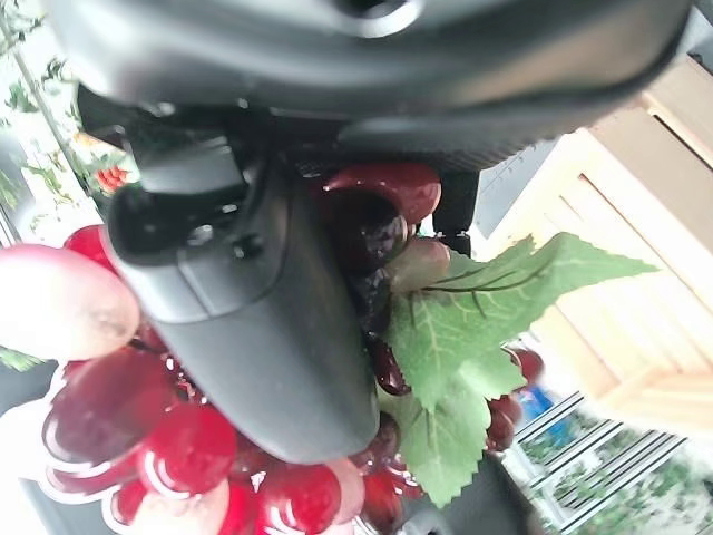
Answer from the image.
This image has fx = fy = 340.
- spatial distance the surface at [630, 178] to the surface at [304, 420]: 15.6 inches
- the surface at [304, 420] distance to camera: 3.0 inches
- d(the surface at [49, 487], the surface at [220, 499]): 1.7 inches
- d(the surface at [304, 424], the surface at [587, 391]): 28.7 inches
